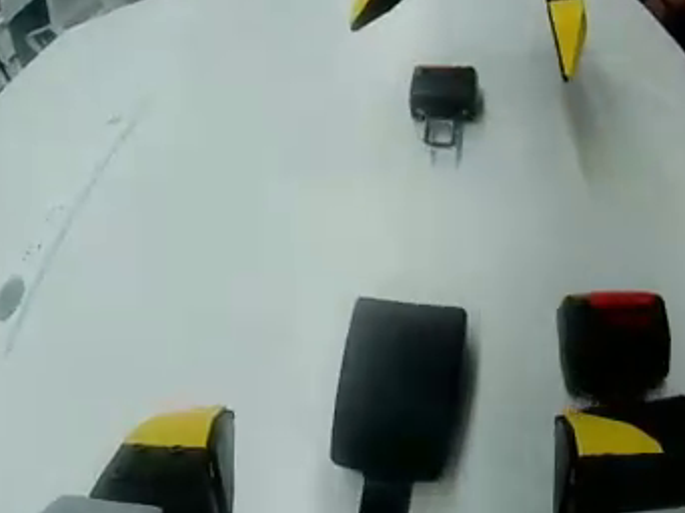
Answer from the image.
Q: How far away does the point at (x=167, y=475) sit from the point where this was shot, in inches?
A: Around 3.1 in
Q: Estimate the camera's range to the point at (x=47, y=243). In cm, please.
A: Around 28.7 cm
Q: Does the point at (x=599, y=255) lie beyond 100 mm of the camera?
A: Yes
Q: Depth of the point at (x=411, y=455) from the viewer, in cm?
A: Around 15.2 cm
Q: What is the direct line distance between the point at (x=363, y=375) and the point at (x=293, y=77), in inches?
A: Around 11.3 in
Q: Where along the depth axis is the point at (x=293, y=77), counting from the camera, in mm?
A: Around 357 mm
